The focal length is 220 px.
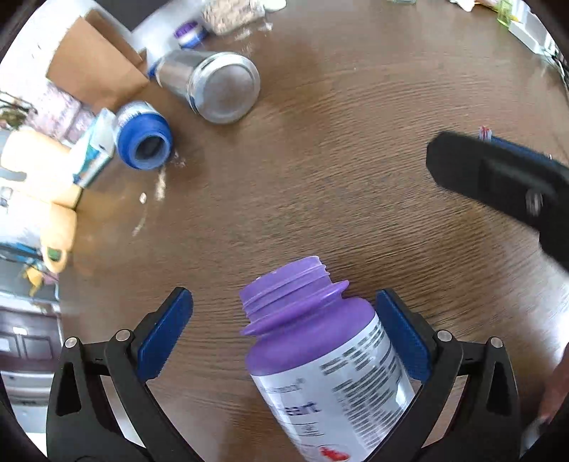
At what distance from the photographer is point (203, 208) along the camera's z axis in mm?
157

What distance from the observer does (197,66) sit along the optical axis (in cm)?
13.1

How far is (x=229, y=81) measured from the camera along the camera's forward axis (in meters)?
0.140

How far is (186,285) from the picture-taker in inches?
5.81

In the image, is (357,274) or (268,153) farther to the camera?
(268,153)

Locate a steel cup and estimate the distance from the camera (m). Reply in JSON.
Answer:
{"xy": [213, 84], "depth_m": 0.135}

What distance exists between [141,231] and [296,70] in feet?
0.693

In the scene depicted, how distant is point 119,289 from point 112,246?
0.185ft

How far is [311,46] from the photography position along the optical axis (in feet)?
0.546

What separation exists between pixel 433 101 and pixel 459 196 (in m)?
0.076

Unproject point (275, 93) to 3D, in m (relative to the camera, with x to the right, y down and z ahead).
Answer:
(-0.007, -0.113, 0.161)

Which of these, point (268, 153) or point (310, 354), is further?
point (268, 153)

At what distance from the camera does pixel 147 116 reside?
0.152 m

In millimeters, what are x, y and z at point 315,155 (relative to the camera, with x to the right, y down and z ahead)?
(21, -46, 134)

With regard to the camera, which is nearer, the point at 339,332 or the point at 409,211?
the point at 339,332

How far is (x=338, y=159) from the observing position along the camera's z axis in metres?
0.128

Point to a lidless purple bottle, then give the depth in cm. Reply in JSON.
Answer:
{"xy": [320, 359], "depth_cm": 6.3}

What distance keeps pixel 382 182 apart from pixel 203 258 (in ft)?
0.415

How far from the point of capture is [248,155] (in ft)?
0.505

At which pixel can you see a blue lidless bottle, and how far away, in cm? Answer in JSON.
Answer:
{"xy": [142, 137], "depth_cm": 15.0}
